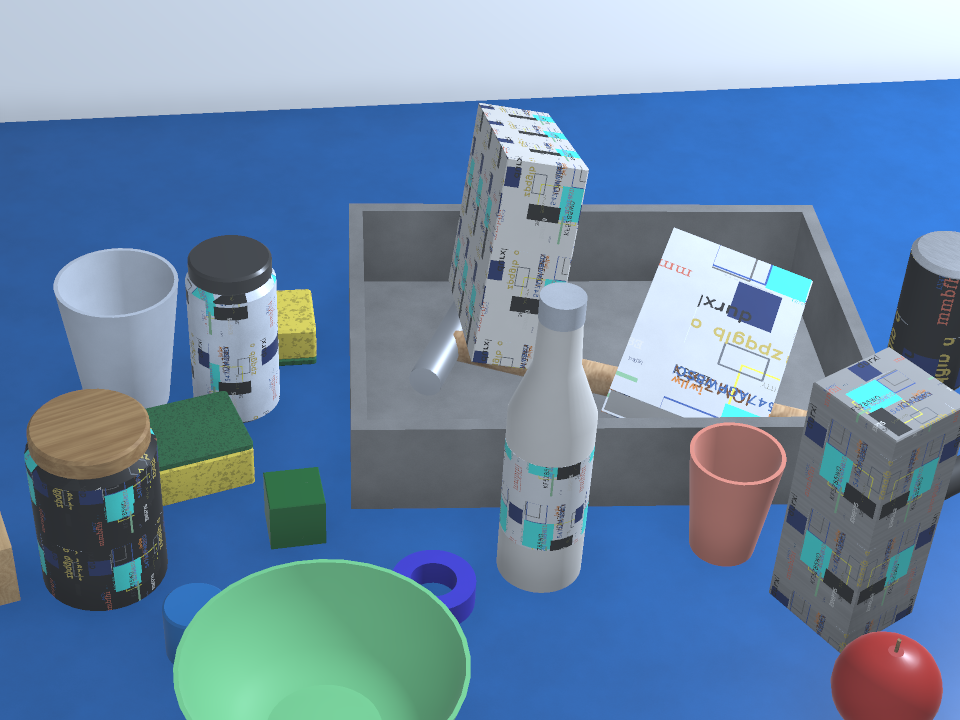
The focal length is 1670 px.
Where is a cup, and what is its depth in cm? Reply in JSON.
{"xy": [124, 339], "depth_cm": 122.3}
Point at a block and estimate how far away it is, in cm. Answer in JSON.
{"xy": [294, 507], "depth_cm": 115.9}
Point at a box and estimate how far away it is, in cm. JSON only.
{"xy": [513, 230], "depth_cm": 118.7}
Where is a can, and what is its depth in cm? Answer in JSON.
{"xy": [931, 308], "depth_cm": 130.5}
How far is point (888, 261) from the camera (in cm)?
151.3
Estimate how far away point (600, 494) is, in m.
1.224
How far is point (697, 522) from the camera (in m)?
1.173
